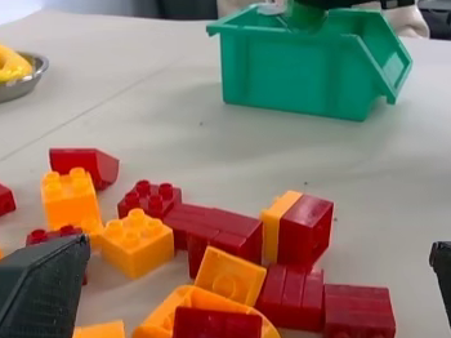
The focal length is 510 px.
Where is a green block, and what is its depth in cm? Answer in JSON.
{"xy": [330, 69], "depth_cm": 46.4}
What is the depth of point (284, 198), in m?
0.30
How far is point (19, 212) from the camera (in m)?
0.36
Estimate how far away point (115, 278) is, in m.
0.29
